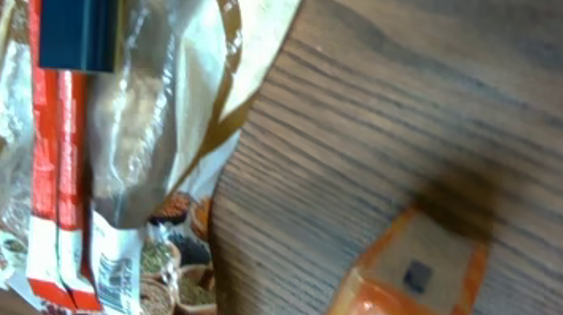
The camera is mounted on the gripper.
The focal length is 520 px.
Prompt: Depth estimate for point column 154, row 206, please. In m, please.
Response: 0.169 m

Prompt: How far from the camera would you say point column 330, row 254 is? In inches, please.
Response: 6.7 in

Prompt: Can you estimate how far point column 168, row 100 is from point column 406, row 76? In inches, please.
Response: 2.8 in

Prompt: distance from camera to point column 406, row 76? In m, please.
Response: 0.151 m

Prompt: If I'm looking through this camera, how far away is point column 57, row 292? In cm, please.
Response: 17.8 cm

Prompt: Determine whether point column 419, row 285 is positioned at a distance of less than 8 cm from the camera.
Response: no

